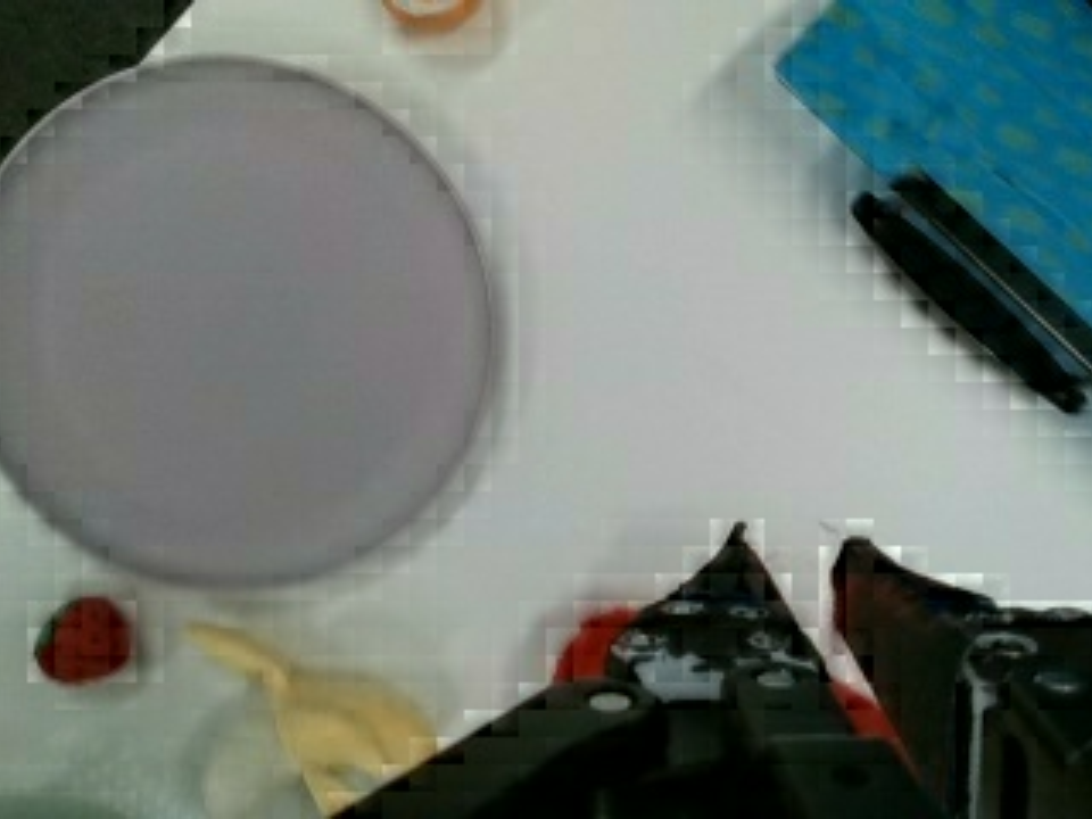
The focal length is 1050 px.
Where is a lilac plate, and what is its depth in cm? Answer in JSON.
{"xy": [223, 315], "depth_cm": 48.1}
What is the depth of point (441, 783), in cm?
9.1
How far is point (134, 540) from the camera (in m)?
0.487
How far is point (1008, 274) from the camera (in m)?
0.488
